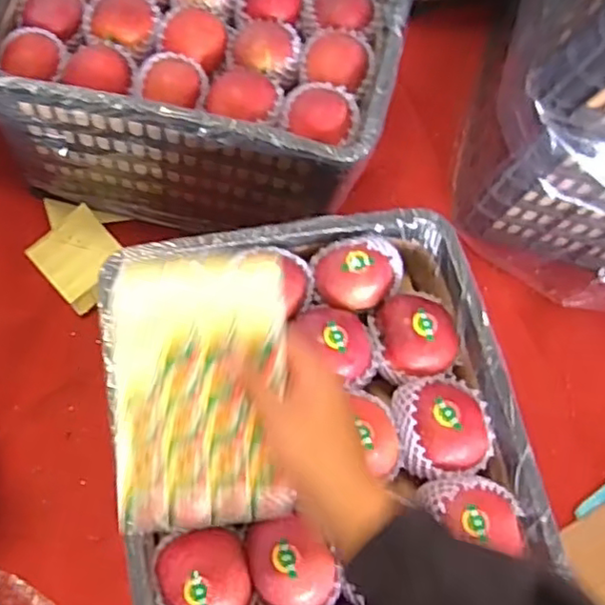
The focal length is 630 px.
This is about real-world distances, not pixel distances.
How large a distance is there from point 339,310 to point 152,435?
0.334 meters

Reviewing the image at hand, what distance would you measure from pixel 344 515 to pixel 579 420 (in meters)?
0.727

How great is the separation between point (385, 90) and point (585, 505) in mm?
629

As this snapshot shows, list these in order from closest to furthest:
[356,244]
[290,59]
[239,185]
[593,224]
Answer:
1. [356,244]
2. [290,59]
3. [239,185]
4. [593,224]

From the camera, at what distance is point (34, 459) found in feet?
2.771

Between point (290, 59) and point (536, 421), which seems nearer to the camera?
point (290, 59)

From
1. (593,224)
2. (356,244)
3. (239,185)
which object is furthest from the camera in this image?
(593,224)

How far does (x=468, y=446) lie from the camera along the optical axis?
0.665 metres

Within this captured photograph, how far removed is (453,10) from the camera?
1208mm

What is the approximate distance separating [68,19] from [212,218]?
0.353m

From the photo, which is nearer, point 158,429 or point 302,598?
point 158,429

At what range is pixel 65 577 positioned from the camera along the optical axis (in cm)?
81.3

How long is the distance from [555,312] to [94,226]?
709 millimetres

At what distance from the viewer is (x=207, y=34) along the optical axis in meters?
0.775

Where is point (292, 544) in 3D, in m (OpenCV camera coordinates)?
(-0.015, 0.219, 0.593)

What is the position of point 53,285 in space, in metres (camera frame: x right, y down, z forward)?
(-0.374, -0.025, 0.892)

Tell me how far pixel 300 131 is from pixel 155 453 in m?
0.475

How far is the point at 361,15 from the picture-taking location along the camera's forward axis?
825mm

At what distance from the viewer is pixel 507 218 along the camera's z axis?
3.387ft

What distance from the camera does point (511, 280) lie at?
3.464 ft

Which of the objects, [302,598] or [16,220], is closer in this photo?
[302,598]

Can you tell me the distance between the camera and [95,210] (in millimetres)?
969

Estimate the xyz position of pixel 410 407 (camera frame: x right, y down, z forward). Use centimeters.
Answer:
(10.0, 10.3, 66.8)
